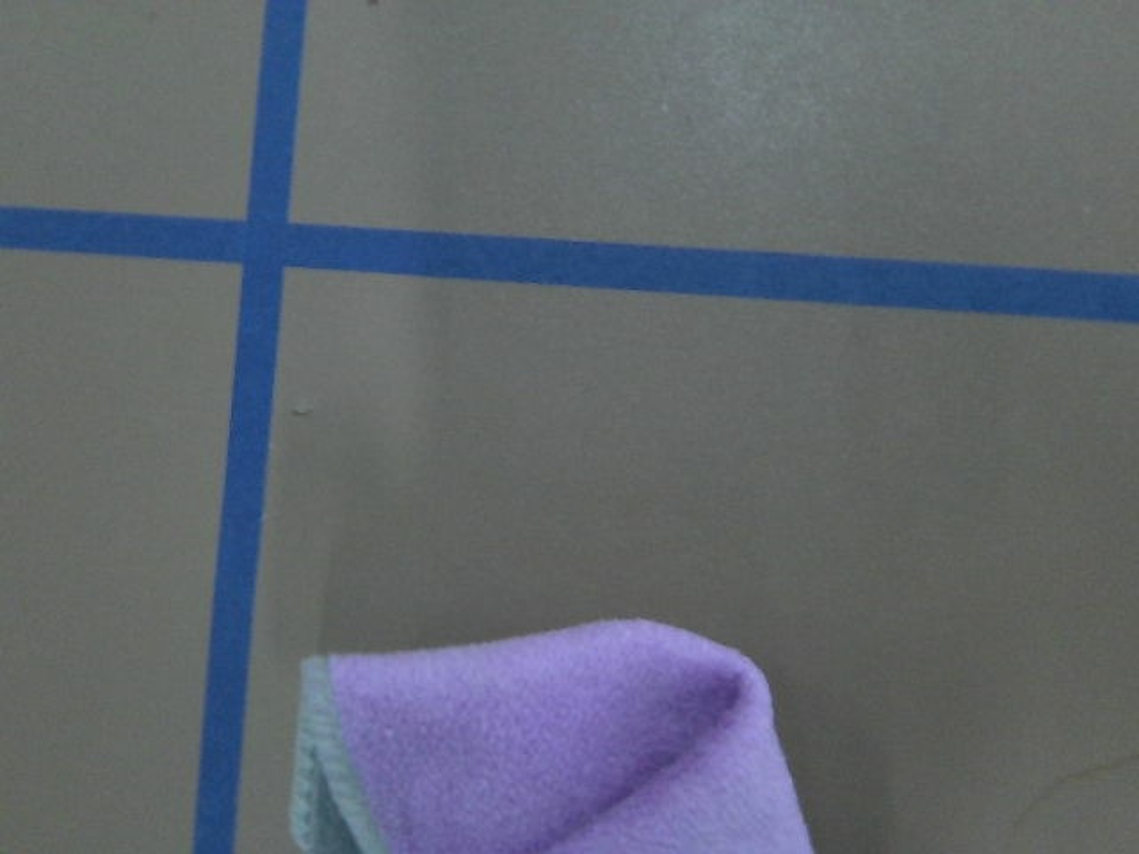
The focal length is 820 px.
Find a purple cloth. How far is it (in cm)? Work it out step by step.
Location: (598, 737)
Edge pixels: (342, 737), (775, 737)
Apparent size = 775 - 342 = 433 px
Physical size ≈ 8.2 cm
Distance = focal length * physical size / apparent size = 820 * 8.2 / 433 = 15.5 cm
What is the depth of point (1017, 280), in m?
0.173
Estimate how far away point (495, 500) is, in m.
0.184
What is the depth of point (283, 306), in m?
0.189
